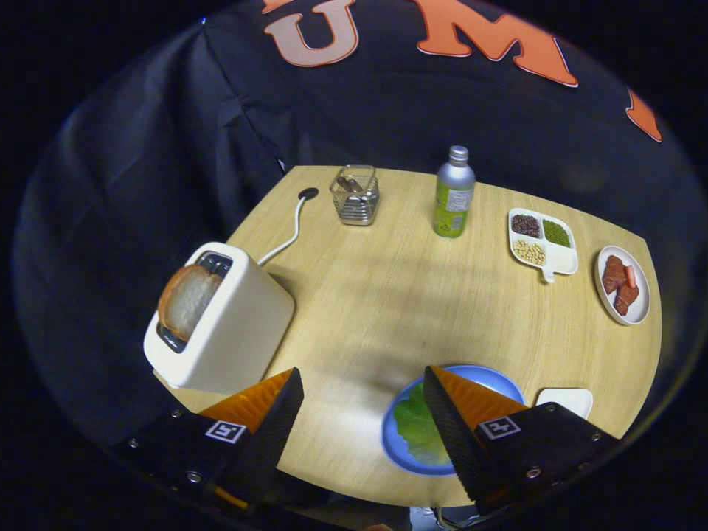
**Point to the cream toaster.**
x=231, y=324

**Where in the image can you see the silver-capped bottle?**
x=453, y=193

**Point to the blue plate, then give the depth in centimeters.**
x=392, y=453, 22.9 cm

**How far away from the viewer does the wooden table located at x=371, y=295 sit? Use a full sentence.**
From the viewpoint of this photo, the wooden table located at x=371, y=295 is 40.6 cm away.

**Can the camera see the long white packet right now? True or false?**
False

